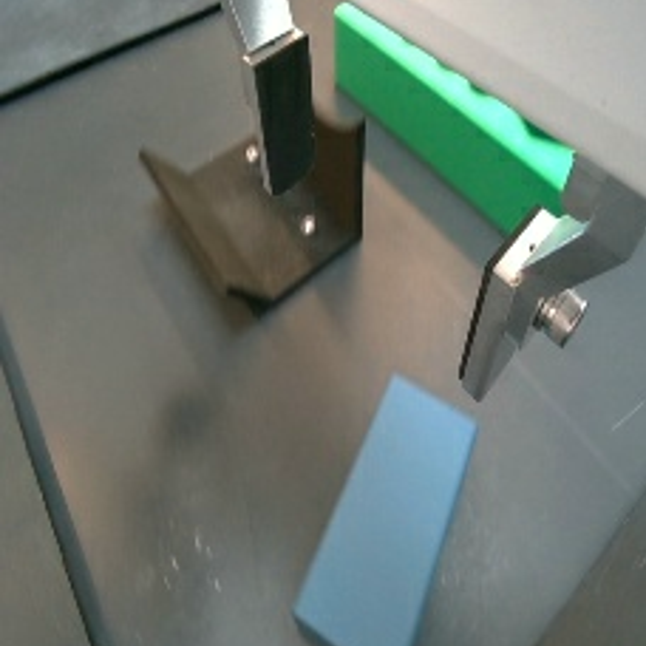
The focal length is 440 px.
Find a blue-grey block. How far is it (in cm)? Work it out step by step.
Location: (364, 593)
Edge pixels: (331, 516), (440, 548)
Size in the image = √((440 − 331)² + (548 − 516)²) = 114 px
Actual size ≈ 5.0 cm
Depth = focal length × actual size ÷ size in the image = 440 × 5.0 ÷ 114 = 19.3 cm
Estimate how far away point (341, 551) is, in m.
0.195
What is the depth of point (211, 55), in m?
0.423
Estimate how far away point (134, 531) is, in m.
0.228
